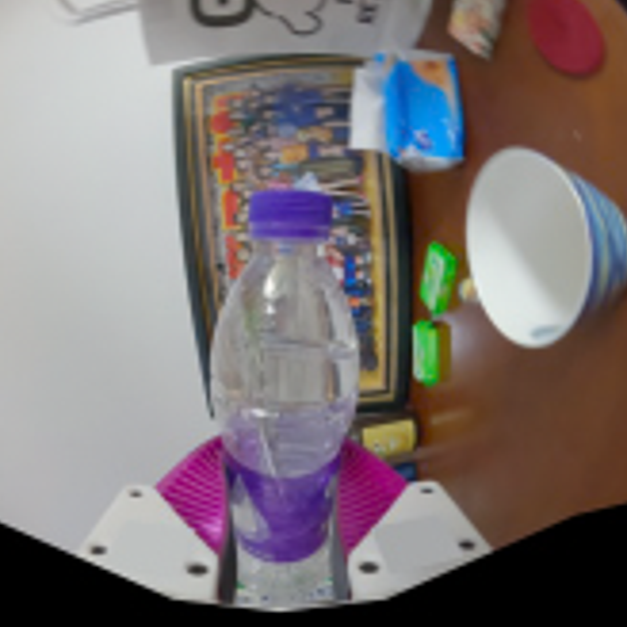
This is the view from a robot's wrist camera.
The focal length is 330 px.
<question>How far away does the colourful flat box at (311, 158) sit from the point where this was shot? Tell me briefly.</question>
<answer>The depth of the colourful flat box at (311, 158) is 18.0 inches.</answer>
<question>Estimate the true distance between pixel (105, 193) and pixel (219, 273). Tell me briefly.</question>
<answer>The segment joining pixel (105, 193) and pixel (219, 273) has a length of 10.2 inches.</answer>
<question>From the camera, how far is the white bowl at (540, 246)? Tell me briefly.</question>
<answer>The distance between the lens and the white bowl at (540, 246) is 6.1 inches.</answer>
